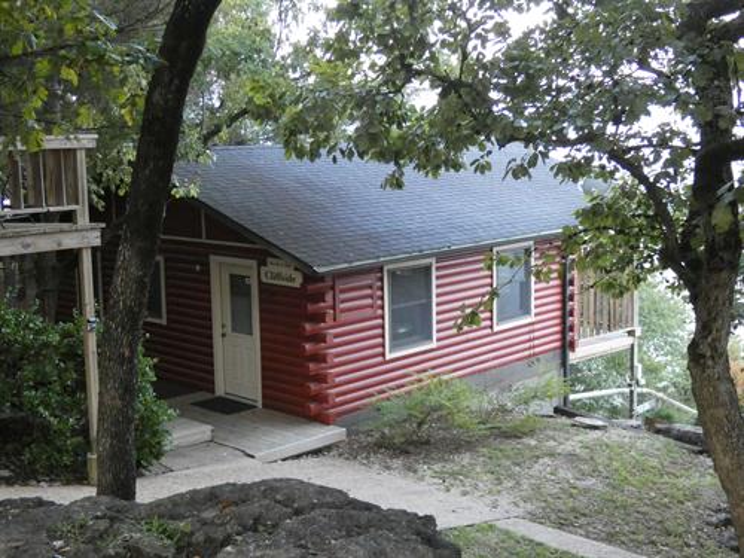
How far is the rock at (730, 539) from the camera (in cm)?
889.1
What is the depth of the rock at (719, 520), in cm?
943.0
